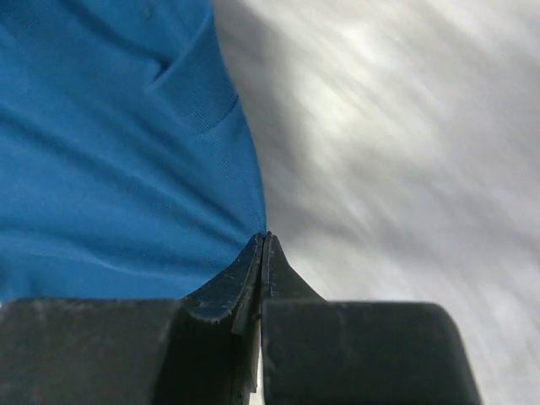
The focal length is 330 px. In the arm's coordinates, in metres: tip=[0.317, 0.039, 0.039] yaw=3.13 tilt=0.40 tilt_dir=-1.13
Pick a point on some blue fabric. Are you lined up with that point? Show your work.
Blue fabric: pixel (132, 198)
Spot straight below the gripper: (276, 210)
Error right in the picture: about -0.072 m
Error up in the picture: about 0.008 m
Picture right, in the arm's axes = (cos(yaw), sin(yaw)) = (cos(3.13), sin(3.13)) = (-1.000, 0.012)
Picture up, in the arm's axes = (-sin(yaw), cos(yaw)) = (-0.012, -1.000)
Move = error right * picture right + error up * picture up = -0.072 * (-1.000, 0.012) + 0.008 * (-0.012, -1.000) = (0.072, -0.009) m
Target = tip + move = (0.317, 0.039) + (0.072, -0.009) = (0.389, 0.030) m
Distance to move = sqrt(0.072^2 + (-0.009)^2) = 0.073 m
Lined up (within 0.02 m)? 0.073 >= 0.02, so no
